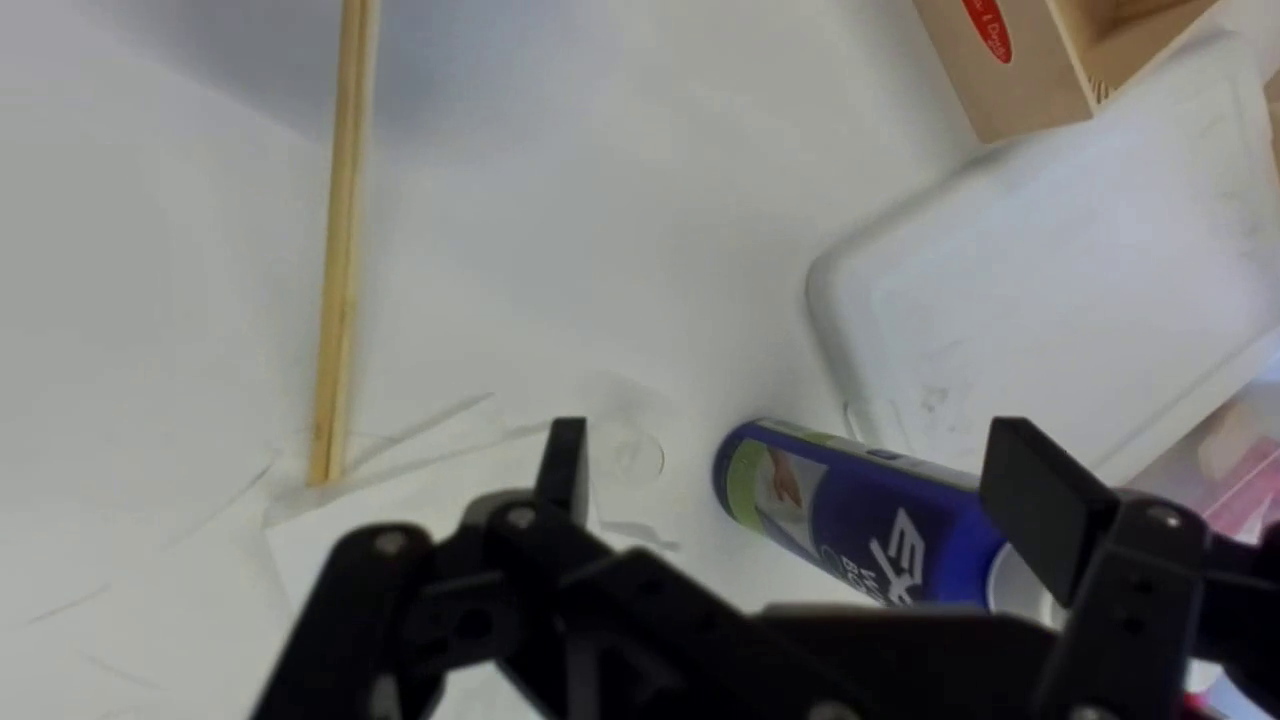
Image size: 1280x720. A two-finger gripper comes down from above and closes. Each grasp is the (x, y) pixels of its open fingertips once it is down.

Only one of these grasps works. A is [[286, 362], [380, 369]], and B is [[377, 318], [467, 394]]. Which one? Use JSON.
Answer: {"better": "A", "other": "misses"}

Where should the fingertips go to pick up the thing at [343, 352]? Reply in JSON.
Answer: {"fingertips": [[281, 354], [384, 361]]}

